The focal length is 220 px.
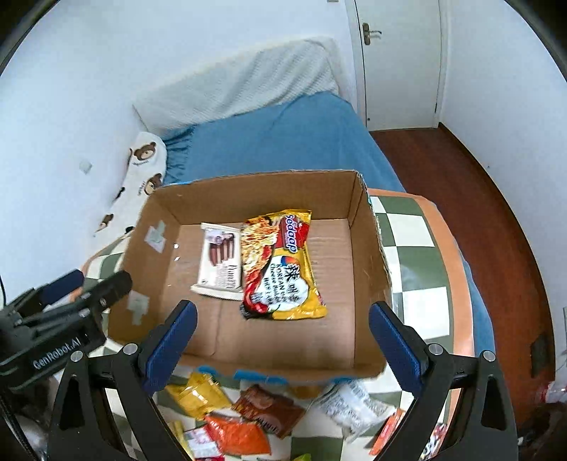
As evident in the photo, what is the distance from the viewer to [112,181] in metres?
1.257

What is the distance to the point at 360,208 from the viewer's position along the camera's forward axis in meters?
0.317

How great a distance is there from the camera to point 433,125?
163.4 centimetres

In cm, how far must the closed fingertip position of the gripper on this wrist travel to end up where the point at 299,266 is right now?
20.1

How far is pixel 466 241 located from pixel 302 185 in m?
1.375

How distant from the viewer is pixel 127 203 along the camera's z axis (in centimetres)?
122.0

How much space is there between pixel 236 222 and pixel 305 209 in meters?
0.137

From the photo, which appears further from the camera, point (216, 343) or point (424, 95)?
point (424, 95)

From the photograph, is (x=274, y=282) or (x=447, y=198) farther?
(x=447, y=198)

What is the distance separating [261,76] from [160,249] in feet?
4.829

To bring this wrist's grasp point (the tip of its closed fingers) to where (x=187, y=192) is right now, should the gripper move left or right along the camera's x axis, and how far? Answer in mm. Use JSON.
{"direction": "left", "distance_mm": 162}

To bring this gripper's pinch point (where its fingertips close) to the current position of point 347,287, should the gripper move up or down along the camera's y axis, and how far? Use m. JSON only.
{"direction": "down", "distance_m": 0.048}

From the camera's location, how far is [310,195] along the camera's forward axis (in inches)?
13.92

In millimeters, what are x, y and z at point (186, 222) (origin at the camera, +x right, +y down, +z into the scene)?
(-194, -24, 438)

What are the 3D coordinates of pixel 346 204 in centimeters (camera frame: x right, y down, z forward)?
(11.6, -5.1, 36.2)

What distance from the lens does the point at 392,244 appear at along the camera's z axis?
351mm

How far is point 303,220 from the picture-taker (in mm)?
367

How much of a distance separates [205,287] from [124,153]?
1.718m

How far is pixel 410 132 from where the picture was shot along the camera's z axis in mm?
1677

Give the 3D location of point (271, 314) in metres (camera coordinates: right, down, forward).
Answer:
(-0.009, 0.119, 0.311)

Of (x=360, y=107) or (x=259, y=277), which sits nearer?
(x=259, y=277)

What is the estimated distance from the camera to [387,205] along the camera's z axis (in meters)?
0.417

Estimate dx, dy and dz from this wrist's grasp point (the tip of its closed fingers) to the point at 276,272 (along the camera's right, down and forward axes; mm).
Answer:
(-4, 22, 196)

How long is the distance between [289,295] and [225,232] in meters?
0.167

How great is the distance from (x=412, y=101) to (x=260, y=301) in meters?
2.141
